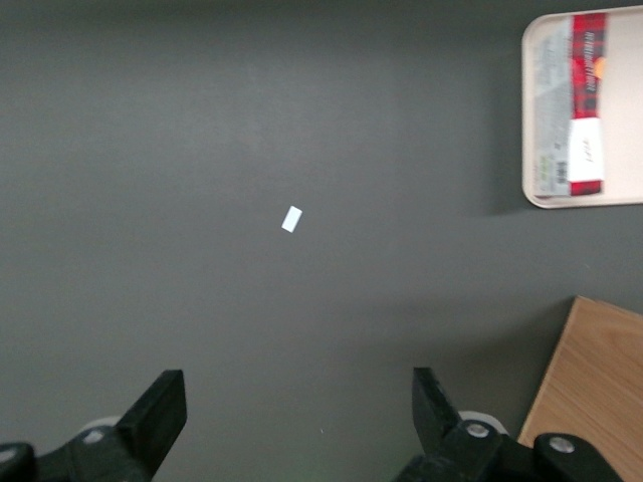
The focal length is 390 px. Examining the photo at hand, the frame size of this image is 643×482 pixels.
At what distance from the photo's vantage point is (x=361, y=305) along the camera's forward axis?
61.2 centimetres

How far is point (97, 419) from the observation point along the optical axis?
666mm

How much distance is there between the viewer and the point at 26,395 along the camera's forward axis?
2.195 ft

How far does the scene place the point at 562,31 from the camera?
0.473 m

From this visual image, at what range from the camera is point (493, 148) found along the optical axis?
57.1 cm

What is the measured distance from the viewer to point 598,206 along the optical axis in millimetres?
572

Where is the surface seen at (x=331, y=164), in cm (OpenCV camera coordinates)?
(1.0, -12.4, 58.8)

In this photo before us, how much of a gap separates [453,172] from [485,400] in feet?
1.193

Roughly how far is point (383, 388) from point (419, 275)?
0.192m

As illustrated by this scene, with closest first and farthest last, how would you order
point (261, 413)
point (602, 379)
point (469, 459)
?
point (469, 459)
point (602, 379)
point (261, 413)

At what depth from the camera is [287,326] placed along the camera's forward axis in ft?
2.046

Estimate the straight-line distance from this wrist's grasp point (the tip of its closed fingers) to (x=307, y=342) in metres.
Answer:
0.473

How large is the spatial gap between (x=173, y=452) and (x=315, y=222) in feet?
1.532

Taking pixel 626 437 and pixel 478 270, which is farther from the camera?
pixel 478 270

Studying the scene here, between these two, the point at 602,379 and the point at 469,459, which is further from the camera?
the point at 602,379

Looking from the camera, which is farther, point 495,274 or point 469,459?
point 495,274

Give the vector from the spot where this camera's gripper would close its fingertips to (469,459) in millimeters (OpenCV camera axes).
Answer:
(46, -2, -73)

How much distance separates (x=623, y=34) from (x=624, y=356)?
438 mm

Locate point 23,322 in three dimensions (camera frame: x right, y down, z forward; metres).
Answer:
(-0.507, 0.129, 0.653)

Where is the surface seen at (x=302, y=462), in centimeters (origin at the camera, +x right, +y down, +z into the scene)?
(-3.6, 36.3, 65.1)

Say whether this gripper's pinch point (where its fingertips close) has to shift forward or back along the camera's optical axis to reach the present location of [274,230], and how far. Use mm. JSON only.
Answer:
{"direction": "forward", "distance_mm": 442}

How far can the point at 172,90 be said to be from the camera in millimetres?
589

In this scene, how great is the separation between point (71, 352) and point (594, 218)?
860 mm

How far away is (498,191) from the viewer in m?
0.578

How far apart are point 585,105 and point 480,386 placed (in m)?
0.423

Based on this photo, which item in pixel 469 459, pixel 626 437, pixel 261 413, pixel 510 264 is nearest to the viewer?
pixel 469 459

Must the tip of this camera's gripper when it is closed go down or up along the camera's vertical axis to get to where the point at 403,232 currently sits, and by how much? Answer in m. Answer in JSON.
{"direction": "up", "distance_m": 0.073}
